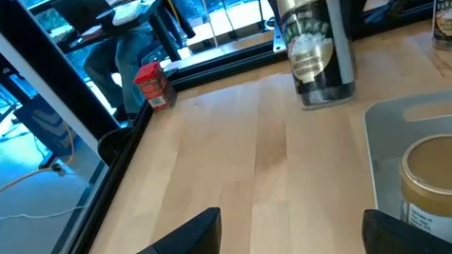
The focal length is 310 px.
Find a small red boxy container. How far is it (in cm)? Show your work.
Location: (159, 91)
Edges: (142, 66), (167, 108)
Apparent size = sqrt((167 - 142)^2 + (108 - 66)^2) = 49 px
True size ≈ 9.7 cm
Depth = focal length * true size / apparent size = 310 * 9.7 / 49 = 61.4 cm
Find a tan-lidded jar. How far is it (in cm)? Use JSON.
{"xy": [450, 169], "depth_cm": 20.2}
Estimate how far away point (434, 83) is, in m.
0.432
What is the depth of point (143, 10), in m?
1.783
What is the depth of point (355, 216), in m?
0.329
